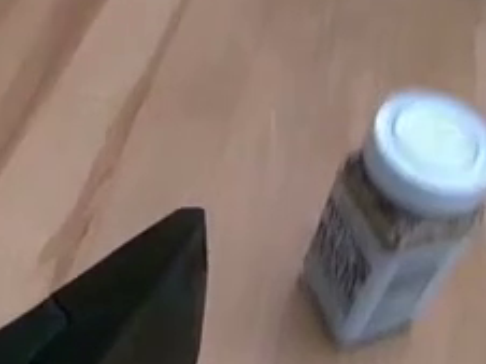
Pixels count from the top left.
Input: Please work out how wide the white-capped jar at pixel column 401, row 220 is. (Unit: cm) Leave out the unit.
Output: 5.0
